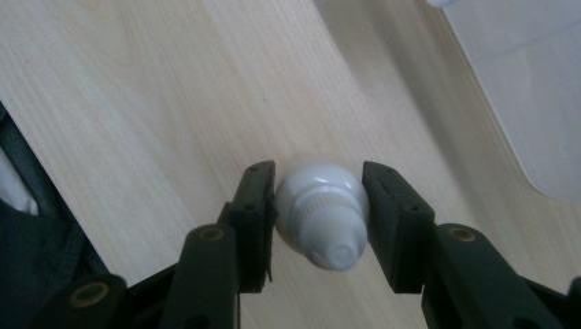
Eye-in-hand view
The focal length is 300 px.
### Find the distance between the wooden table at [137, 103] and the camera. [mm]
Maybe 149 mm.

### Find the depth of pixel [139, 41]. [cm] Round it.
Close to 15 cm.

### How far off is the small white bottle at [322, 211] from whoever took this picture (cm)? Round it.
Maybe 8 cm.

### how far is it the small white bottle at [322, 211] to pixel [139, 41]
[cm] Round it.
About 13 cm, straight-line.

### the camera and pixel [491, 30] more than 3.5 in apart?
Yep.

